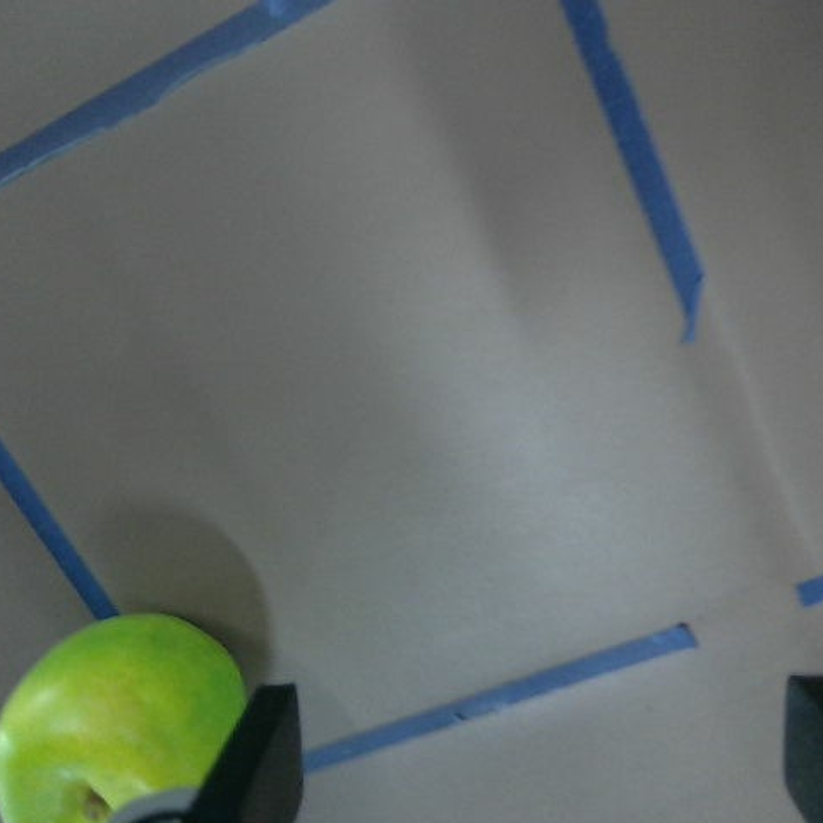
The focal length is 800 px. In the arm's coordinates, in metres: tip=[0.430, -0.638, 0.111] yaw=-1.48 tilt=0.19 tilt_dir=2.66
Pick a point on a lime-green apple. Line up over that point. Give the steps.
Lime-green apple: at (126, 712)
Going straight down, the gripper lands at: (549, 491)
Error right in the image ≈ -0.128 m
Error up in the image ≈ -0.055 m
Image right, in the arm's axes = (cos(yaw), sin(yaw)) = (cos(-1.48), sin(-1.48)) = (0.091, -0.996)
Image up, in the arm's axes = (-sin(yaw), cos(yaw)) = (0.996, 0.091)
Move = error right · image right + error up · image up = -0.128 · (0.091, -0.996) + (-0.055) · (0.996, 0.091) = (-0.066, 0.122) m
Goal = tip + move = (0.430, -0.638) + (-0.066, 0.122) = (0.364, -0.516) m
Distance to move = √((-0.066)² + 0.122²) = 0.139 m
Lined up to begin with (within 0.02 m)? 0.139 ≥ 0.02, so no
